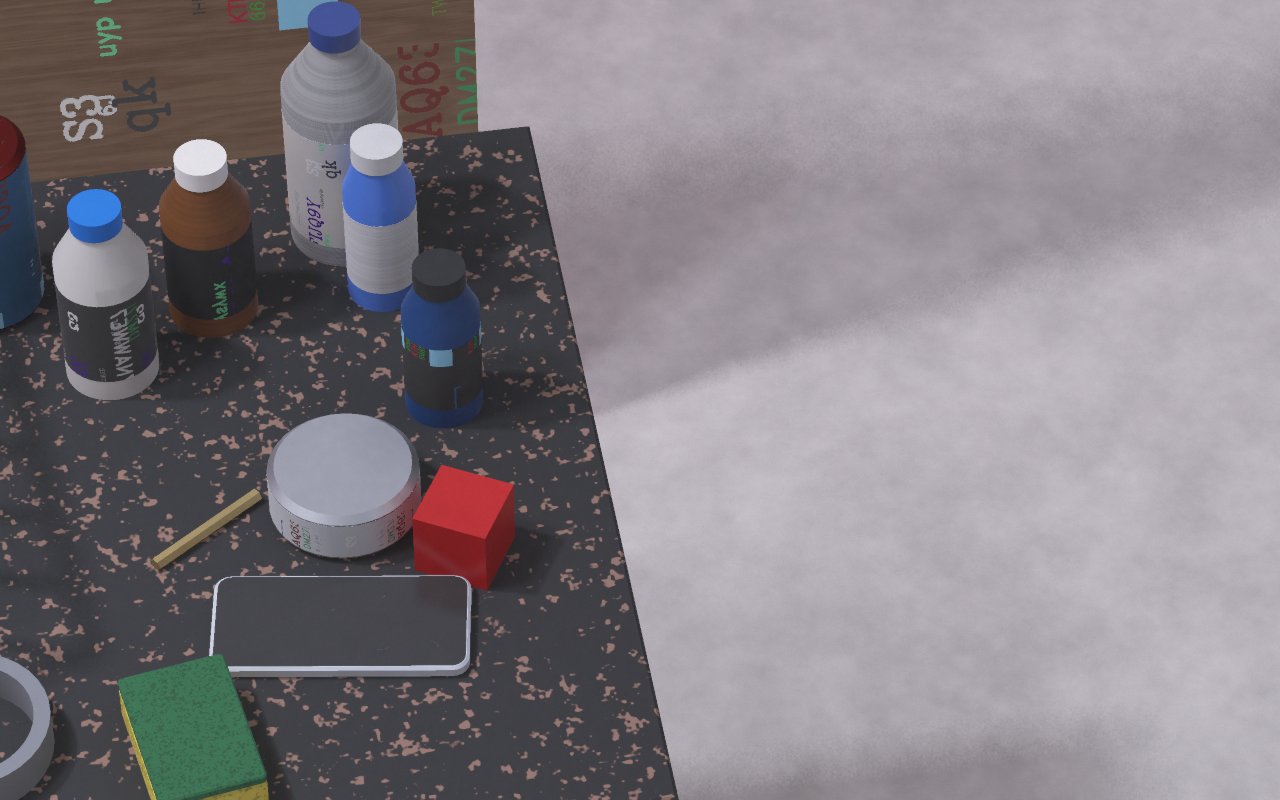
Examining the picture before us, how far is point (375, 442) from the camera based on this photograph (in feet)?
8.26

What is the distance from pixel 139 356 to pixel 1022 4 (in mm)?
1419

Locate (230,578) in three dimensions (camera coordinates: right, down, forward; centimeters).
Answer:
(-22.5, 9.8, 248.3)

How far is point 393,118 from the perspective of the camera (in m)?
2.61

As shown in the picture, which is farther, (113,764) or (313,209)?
(313,209)

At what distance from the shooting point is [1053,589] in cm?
336.5

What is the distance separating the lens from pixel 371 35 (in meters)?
3.14

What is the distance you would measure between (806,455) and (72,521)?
1036mm

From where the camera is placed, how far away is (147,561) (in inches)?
98.54

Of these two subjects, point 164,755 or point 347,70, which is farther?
point 347,70

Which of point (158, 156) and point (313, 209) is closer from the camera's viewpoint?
point (313, 209)

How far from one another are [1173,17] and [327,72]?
1.39 m

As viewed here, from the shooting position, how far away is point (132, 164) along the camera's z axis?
318.6 cm

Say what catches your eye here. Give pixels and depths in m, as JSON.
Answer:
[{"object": "can", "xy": [343, 485], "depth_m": 2.495}]

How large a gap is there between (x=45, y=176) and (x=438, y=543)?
0.81 m

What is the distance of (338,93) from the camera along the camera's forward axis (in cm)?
257.6

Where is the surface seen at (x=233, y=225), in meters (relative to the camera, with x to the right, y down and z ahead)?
(-0.231, -0.099, 2.567)

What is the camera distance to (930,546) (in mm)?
3394
